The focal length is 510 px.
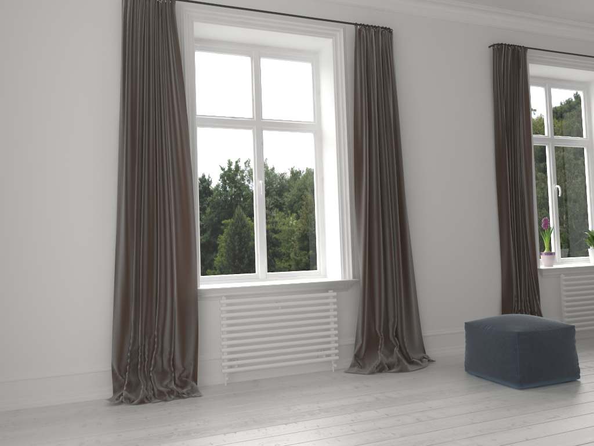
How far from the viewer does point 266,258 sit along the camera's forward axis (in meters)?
4.17

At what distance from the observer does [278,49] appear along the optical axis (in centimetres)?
431

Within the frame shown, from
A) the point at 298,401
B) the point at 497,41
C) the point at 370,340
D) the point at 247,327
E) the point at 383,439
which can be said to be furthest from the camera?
the point at 497,41

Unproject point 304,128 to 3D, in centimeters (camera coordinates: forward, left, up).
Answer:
(433, -6, 80)

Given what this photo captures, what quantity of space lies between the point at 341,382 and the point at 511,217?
2222mm

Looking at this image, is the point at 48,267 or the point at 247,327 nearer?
the point at 48,267

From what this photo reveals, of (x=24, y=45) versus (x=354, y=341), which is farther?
(x=354, y=341)

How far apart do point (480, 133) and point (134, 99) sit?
9.67ft

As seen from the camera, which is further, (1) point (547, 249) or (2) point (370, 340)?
(1) point (547, 249)

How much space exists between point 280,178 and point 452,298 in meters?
1.78

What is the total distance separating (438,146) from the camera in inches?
174

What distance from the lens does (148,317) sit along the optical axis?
11.1 ft

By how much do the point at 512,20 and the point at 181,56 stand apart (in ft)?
10.2

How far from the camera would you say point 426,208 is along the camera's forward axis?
14.2 feet

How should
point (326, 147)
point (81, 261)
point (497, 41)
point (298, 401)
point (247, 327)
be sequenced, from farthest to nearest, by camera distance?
point (497, 41)
point (326, 147)
point (247, 327)
point (81, 261)
point (298, 401)

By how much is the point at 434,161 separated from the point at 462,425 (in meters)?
2.37

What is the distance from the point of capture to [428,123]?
173 inches

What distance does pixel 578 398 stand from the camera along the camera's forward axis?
119 inches

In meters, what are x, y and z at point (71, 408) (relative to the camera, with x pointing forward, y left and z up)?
(3.15, 1.39, -1.14)

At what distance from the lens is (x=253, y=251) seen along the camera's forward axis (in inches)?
163

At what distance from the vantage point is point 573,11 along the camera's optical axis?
4.75 metres

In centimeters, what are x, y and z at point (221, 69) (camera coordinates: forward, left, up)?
(415, 61, 123)

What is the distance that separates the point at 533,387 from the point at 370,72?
8.38ft
